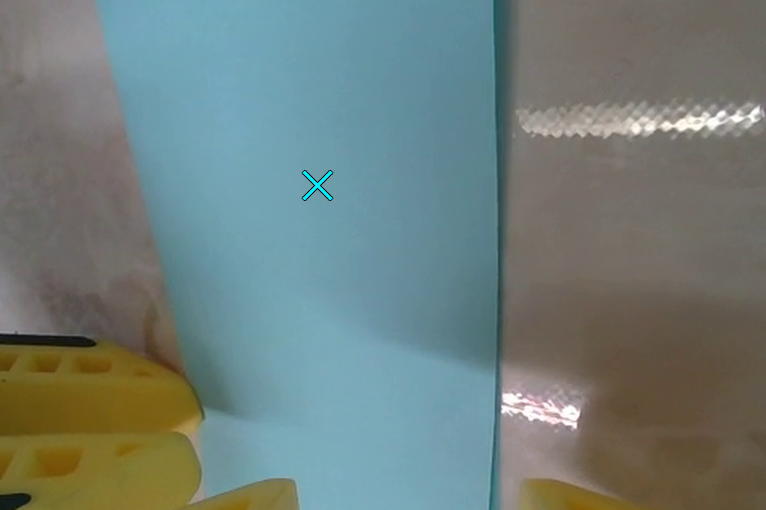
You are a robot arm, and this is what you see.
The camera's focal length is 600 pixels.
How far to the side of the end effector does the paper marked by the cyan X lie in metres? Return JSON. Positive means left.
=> {"left_m": 0.018}
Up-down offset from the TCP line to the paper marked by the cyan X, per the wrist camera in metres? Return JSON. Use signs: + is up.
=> {"up_m": 0.039}
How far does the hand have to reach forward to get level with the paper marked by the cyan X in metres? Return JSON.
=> {"value_m": 0.042}
